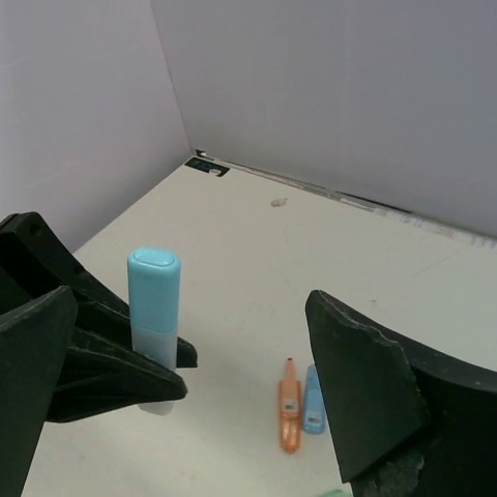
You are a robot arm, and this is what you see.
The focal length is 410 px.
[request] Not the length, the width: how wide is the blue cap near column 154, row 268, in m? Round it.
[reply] 0.02m
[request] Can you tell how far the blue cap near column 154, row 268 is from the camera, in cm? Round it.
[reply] 17cm
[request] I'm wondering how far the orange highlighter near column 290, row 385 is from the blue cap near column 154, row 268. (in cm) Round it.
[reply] 38cm
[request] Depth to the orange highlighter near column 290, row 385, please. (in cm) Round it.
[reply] 50cm
